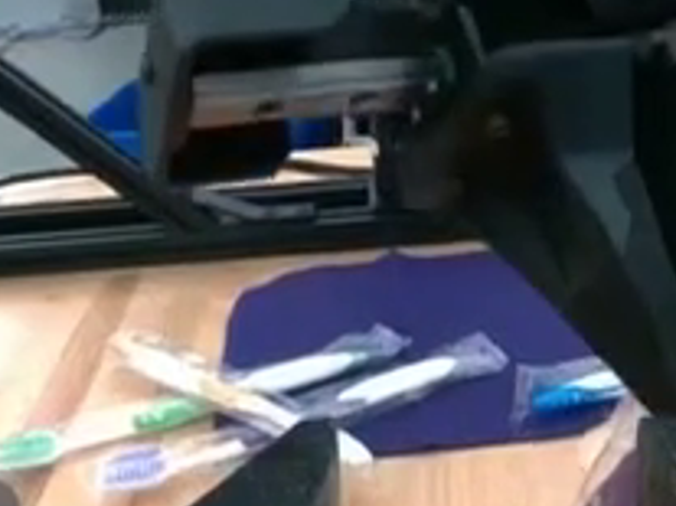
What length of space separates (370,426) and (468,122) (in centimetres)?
29.7

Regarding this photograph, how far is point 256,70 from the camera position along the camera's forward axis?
7.35 inches

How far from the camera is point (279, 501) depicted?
8.2cm

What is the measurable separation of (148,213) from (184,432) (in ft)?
0.673

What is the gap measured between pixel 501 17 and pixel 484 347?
332 mm

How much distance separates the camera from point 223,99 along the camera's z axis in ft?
0.634

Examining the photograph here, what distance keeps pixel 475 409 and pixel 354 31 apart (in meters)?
0.316

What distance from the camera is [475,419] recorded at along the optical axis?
0.476 meters

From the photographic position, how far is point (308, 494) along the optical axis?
0.084m

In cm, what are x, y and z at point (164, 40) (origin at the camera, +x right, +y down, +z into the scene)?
(-3.0, -3.7, 18.4)

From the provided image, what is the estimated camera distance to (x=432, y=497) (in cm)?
43.4

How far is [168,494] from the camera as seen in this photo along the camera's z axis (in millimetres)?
457

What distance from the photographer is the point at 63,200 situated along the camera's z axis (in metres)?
0.728

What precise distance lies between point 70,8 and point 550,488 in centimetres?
499.4

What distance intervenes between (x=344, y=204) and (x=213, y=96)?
0.487m

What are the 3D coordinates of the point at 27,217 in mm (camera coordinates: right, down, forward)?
(-207, -24, 714)

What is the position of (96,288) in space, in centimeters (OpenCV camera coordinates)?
(-14.6, 2.2, 64.7)

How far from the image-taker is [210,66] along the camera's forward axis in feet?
0.598
